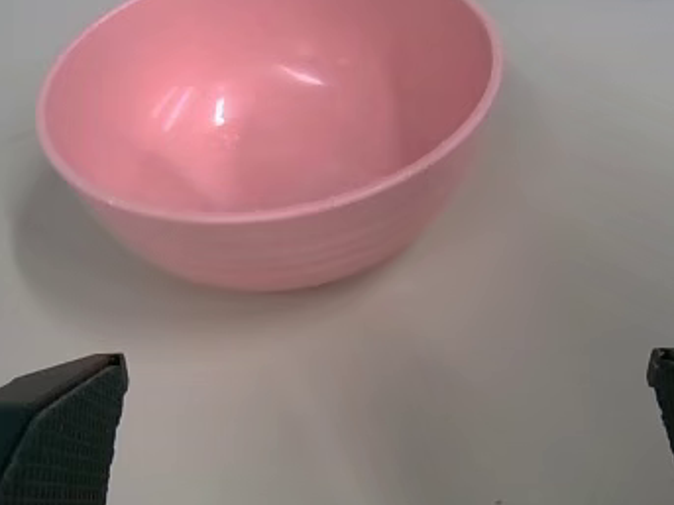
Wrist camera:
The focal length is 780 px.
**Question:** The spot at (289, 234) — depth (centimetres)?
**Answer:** 20.0

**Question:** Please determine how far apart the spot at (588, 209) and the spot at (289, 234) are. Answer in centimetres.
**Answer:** 11.7

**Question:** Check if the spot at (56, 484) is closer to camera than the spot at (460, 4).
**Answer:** Yes.

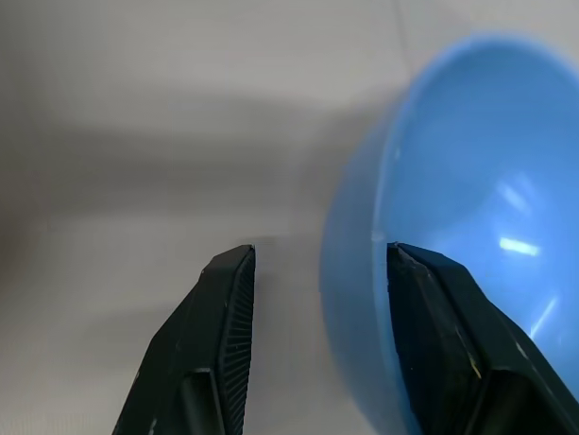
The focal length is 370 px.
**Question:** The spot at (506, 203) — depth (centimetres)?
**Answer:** 15.1

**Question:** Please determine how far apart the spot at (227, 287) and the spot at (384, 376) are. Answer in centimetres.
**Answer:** 3.8

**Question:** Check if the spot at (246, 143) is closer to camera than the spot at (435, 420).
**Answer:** No.

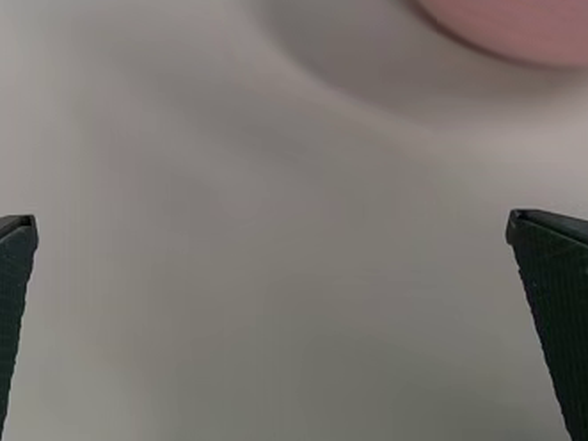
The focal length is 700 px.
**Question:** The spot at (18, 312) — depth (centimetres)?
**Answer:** 9.0

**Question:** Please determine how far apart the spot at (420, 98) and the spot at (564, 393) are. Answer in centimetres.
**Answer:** 17.4

